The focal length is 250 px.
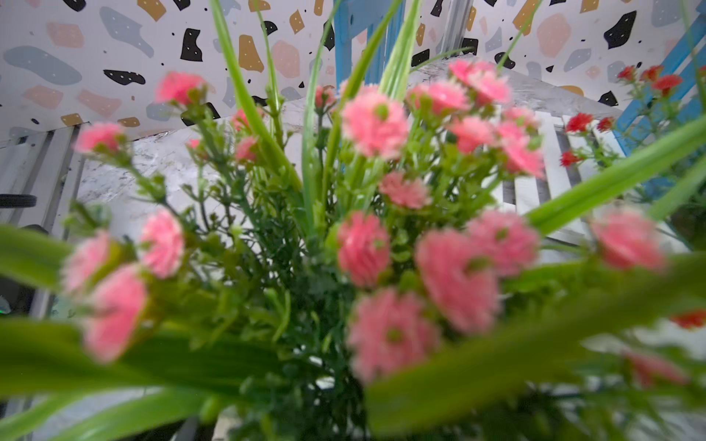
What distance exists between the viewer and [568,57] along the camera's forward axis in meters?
0.437

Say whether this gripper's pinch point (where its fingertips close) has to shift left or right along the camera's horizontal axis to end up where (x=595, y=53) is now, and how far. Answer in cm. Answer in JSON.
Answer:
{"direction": "right", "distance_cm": 41.0}

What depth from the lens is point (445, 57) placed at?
57.6 centimetres

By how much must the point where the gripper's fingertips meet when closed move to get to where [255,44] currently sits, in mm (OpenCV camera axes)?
(-151, -315, 307)

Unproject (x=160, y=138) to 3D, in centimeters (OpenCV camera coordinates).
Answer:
(-25.6, -10.3, 33.7)

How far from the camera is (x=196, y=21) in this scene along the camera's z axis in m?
0.360

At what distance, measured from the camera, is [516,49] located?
49.9 cm

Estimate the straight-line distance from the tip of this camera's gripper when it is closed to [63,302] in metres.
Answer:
0.234

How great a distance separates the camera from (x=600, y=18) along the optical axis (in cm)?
39.0

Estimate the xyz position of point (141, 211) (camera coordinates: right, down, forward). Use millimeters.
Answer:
(-208, -7, 249)

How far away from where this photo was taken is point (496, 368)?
0.126 ft

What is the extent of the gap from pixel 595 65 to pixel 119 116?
76.9 cm

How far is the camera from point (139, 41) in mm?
343

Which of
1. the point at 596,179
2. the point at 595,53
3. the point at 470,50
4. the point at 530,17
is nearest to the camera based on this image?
the point at 596,179

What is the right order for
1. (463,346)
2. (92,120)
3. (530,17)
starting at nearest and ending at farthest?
(463,346)
(92,120)
(530,17)

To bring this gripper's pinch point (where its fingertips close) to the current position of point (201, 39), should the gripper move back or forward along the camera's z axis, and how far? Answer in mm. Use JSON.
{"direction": "forward", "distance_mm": 279}

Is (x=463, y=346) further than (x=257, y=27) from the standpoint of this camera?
No

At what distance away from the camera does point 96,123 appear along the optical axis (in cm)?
36.9

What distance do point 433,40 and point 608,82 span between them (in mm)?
323

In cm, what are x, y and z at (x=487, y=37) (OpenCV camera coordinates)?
(30.3, -36.7, 53.5)

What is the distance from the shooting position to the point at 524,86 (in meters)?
0.437

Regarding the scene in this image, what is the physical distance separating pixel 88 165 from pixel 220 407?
0.384 meters

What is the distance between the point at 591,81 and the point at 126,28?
0.721m

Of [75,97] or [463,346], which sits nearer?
[463,346]

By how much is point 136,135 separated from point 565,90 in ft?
2.387

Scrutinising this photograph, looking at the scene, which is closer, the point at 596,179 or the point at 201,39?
the point at 596,179

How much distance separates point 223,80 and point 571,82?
0.614m
